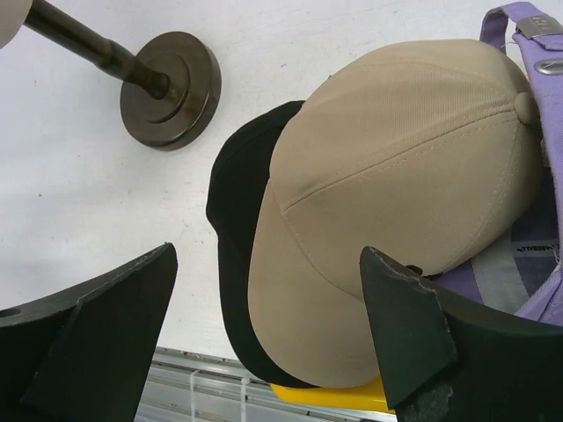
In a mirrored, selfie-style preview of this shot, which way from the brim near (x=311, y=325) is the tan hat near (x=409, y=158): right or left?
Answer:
left
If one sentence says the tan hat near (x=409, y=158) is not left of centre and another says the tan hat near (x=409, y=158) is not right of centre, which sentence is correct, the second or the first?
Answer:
the first
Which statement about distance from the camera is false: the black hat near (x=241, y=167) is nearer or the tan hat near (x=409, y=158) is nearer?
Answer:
the black hat is nearer
